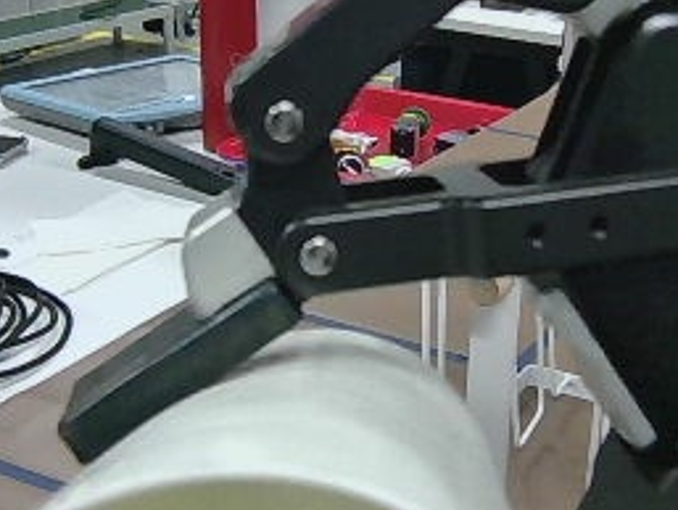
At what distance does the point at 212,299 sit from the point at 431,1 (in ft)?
0.169

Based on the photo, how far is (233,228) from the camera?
0.565ft

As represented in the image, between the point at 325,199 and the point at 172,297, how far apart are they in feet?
2.888

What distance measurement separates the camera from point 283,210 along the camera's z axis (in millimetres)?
172

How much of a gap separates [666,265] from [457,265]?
3.2cm

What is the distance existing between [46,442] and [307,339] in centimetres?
51.5

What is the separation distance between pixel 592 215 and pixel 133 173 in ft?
3.902

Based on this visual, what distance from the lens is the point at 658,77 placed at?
0.171 meters

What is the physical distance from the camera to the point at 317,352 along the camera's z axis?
19.3 centimetres

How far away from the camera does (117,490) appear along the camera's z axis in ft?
0.511

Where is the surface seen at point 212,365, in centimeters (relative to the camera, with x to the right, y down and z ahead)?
(-1.8, 1.5, 17.4)

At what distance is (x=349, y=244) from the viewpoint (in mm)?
169

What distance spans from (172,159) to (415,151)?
0.259m

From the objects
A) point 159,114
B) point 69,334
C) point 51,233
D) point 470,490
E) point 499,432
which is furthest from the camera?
point 159,114

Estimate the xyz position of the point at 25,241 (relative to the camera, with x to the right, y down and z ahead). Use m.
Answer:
(-0.285, -0.013, 1.147)

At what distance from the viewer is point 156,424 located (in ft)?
0.550

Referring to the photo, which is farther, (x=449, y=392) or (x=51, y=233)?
(x=51, y=233)

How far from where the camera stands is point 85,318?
1.004 metres

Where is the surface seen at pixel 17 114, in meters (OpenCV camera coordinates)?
(-0.383, -0.168, 1.495)

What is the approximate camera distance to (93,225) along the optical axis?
1184 millimetres

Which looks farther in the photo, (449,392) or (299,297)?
(449,392)

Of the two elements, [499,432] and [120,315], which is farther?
[120,315]

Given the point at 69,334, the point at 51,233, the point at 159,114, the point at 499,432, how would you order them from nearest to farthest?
the point at 499,432 → the point at 69,334 → the point at 51,233 → the point at 159,114
